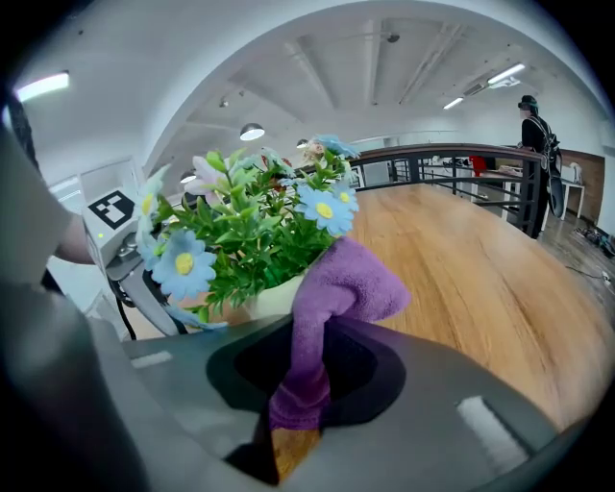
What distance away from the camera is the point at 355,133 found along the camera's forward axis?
14.659 feet

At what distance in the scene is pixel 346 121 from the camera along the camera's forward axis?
4227mm

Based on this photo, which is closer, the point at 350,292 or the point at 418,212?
the point at 350,292

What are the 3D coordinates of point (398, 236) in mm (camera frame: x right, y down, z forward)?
(180, -14, 269)

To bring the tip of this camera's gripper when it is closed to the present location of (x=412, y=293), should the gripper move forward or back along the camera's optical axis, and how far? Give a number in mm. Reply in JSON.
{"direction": "forward", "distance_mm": 43}

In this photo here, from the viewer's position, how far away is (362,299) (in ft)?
0.33

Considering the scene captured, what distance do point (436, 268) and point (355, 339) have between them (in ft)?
0.62

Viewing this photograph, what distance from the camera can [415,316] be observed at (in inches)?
4.86

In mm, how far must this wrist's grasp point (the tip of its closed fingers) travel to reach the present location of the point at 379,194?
695

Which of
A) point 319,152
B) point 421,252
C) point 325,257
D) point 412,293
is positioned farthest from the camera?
point 319,152

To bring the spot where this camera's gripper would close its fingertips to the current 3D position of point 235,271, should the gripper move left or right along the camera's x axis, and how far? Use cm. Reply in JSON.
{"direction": "left", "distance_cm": 5.6}

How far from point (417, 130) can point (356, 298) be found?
7.01 m

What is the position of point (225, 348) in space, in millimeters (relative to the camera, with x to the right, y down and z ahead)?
(-36, 45, 49)

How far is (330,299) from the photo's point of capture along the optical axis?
0.10 meters

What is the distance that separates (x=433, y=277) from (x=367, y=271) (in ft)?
0.45

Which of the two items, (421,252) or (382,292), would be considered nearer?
(382,292)

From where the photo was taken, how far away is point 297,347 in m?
0.09

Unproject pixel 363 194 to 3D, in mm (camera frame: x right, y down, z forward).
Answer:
(281, -256, 710)

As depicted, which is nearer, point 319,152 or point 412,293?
point 412,293

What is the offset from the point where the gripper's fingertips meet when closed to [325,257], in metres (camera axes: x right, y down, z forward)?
(0.019, -0.043, 0.001)

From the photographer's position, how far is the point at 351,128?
4.37 m

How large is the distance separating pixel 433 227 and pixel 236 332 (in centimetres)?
37.9

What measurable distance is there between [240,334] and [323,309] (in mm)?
54

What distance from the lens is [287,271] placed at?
119mm

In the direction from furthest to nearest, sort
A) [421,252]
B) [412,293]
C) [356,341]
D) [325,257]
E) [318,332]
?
[421,252], [412,293], [325,257], [318,332], [356,341]

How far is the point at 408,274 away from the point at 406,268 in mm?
13

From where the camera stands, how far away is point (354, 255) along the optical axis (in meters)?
0.11
